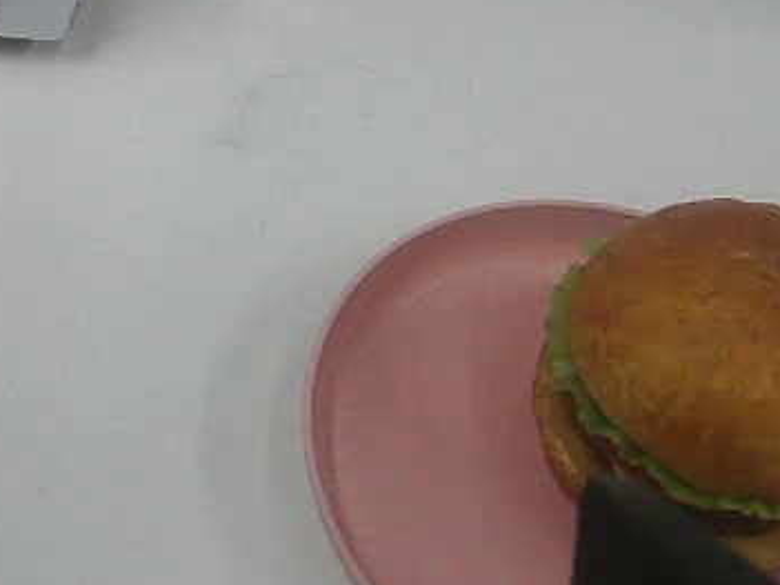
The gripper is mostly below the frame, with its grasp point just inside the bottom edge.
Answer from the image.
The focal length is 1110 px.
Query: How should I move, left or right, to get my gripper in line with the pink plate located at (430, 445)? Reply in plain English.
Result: My answer: right.
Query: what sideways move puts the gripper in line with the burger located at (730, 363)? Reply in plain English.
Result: Approximately 13.5 cm to the right.
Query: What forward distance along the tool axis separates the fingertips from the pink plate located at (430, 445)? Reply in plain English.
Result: Roughly 23.9 cm.
